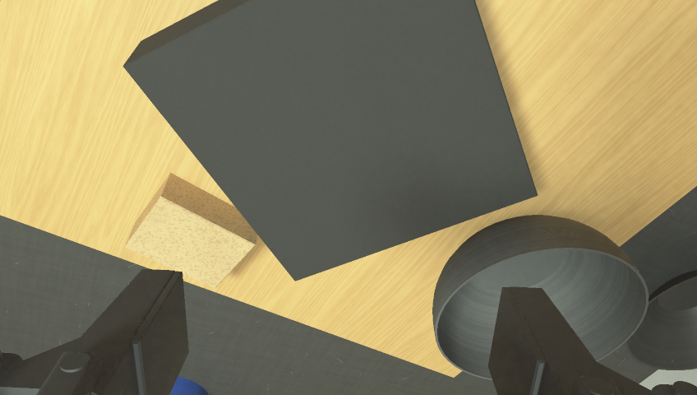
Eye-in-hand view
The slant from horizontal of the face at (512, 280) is 0°.
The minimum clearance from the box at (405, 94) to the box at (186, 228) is 10 millimeters.
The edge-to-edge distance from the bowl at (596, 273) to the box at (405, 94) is 13 millimeters.
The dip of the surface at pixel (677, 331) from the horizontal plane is 37°.
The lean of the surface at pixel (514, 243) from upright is 5°.
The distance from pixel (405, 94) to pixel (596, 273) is 203 millimeters.
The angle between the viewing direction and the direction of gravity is 39°.
